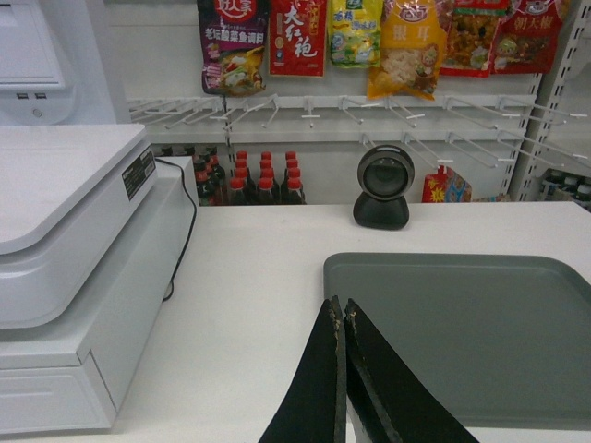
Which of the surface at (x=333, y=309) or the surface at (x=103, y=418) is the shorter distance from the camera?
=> The surface at (x=333, y=309).
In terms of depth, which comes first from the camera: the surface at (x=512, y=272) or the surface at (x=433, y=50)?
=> The surface at (x=512, y=272).
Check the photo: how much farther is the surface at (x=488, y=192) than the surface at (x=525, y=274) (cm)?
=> ~67.9 centimeters.
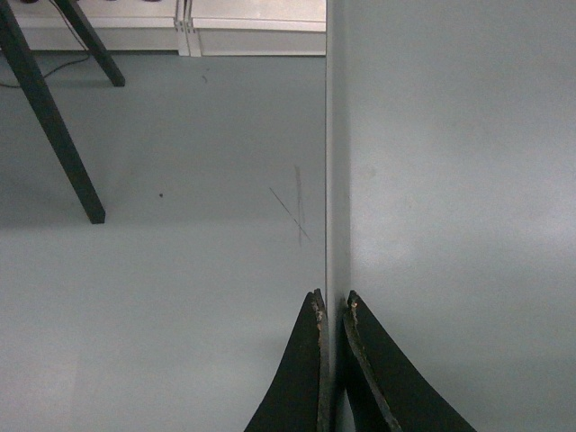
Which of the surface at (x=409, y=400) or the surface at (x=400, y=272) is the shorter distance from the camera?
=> The surface at (x=409, y=400).
